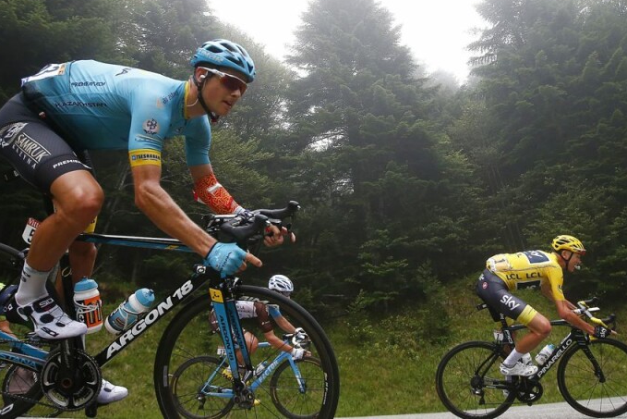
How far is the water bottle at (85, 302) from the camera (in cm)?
247.3
